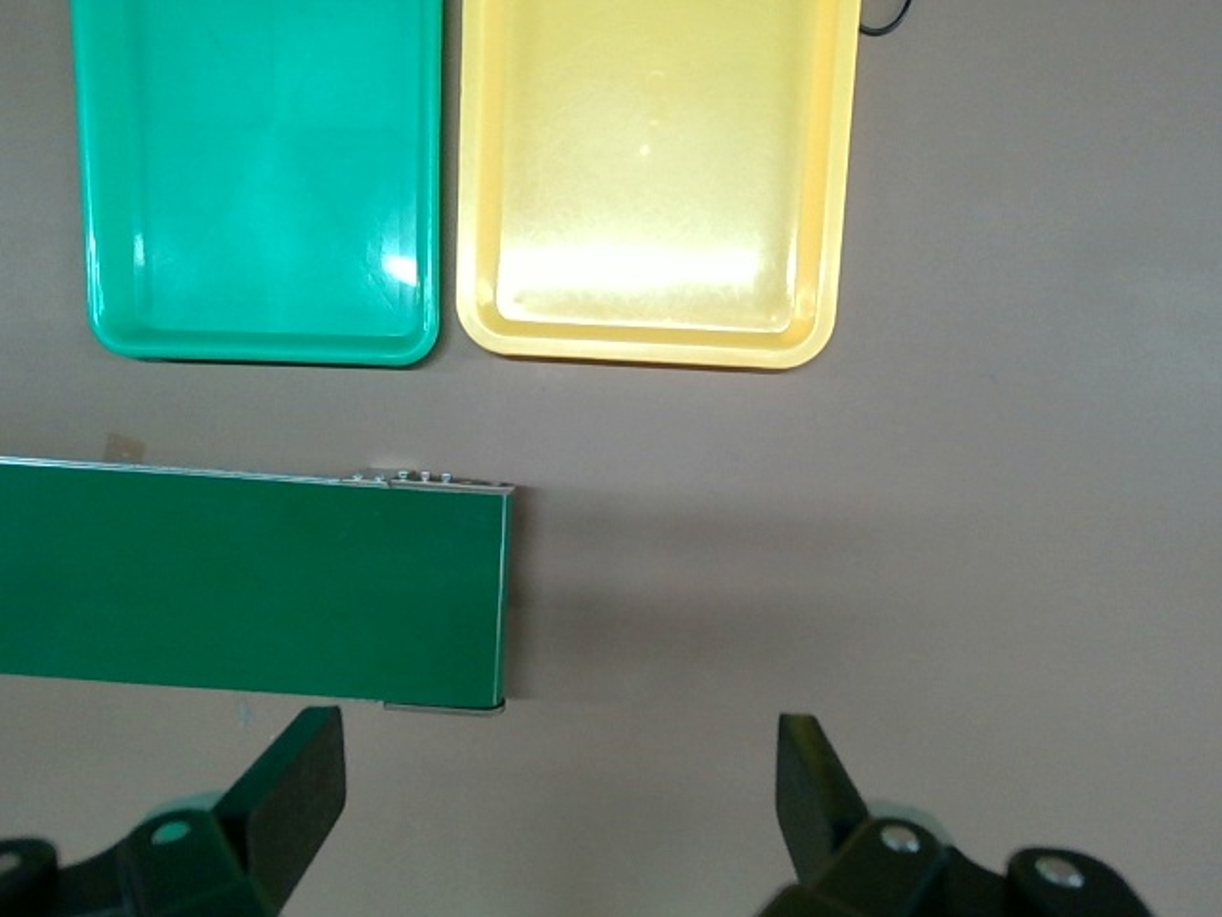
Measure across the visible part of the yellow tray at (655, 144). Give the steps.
Physical span ≈ 26.5 cm
Opposite edges: (461, 174), (845, 185)
Span in pixels = √((845 - 461)² + (185 - 174)²) = 384 px
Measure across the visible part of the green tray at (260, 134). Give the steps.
Physical span ≈ 25.1 cm
Opposite edges: (83, 182), (438, 182)
Span in pixels = 438 - 83 = 355 px
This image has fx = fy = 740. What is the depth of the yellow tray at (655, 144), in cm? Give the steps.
Distance from the camera = focal length × physical span / span in pixels = 740 × 26.5 / 384 = 51.1 cm
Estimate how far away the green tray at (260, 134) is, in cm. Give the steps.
Distance from the camera = focal length × physical span / span in pixels = 740 × 25.1 / 355 = 52.3 cm
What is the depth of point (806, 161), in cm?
52.0
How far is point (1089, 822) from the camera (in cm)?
57.7
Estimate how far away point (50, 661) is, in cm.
50.5
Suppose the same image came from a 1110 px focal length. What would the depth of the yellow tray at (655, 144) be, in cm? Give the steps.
Distance from the camera = focal length × physical span / span in pixels = 1110 × 26.5 / 384 = 76.6 cm
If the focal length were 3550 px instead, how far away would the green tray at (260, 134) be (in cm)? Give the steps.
Distance from the camera = focal length × physical span / span in pixels = 3550 × 25.1 / 355 = 251.0 cm
